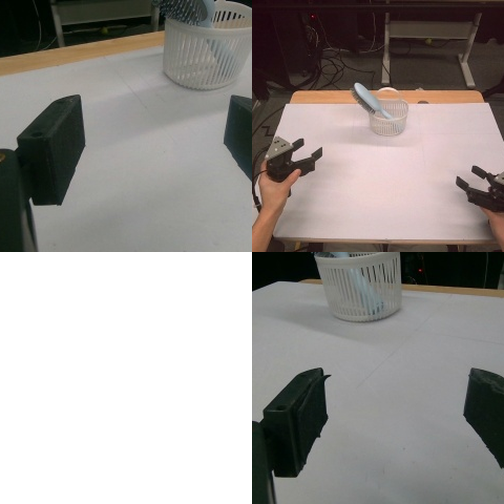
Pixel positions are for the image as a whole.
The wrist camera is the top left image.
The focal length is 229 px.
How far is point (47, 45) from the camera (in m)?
1.639
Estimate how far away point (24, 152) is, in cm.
7.4
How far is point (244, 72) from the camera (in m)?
0.389
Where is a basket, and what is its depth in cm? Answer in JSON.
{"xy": [210, 49], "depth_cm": 29.1}
